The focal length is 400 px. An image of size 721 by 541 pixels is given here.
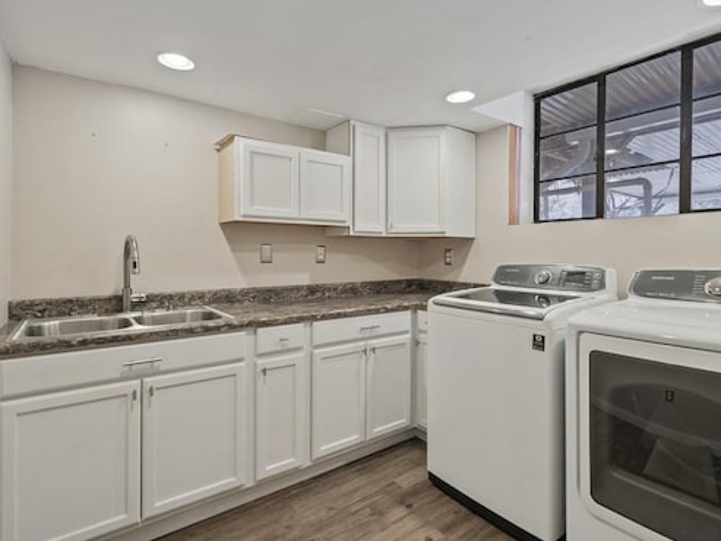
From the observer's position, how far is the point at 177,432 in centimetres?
174

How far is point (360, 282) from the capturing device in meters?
3.08

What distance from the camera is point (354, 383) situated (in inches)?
90.3

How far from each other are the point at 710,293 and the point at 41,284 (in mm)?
2993

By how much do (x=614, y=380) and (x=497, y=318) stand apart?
481 mm

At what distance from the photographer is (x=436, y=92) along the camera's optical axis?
87.7 inches

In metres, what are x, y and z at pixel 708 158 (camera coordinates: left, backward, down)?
(-1.69, -1.92, -0.55)

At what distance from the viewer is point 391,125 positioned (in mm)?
2786

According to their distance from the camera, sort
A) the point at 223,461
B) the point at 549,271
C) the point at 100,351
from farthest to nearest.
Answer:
the point at 549,271 > the point at 223,461 > the point at 100,351

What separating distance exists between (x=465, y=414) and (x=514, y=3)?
1.73 meters

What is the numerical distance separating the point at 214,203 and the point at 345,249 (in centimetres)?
101

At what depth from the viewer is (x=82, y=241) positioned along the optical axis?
2.05 metres

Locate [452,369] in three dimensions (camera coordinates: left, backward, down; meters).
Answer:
(-0.45, -1.98, 0.48)

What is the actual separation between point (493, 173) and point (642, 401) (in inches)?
74.0

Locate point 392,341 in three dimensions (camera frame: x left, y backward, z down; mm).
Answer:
(-197, -2449, 426)

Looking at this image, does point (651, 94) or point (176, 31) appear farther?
point (651, 94)

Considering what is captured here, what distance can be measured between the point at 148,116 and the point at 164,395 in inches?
59.8

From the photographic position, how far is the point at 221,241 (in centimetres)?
248

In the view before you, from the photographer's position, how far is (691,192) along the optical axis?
1968 millimetres

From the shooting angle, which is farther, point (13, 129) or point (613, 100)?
point (613, 100)

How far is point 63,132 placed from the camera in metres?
1.98

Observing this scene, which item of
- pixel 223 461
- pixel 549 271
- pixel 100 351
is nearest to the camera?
pixel 100 351

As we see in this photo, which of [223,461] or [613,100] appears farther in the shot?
[613,100]
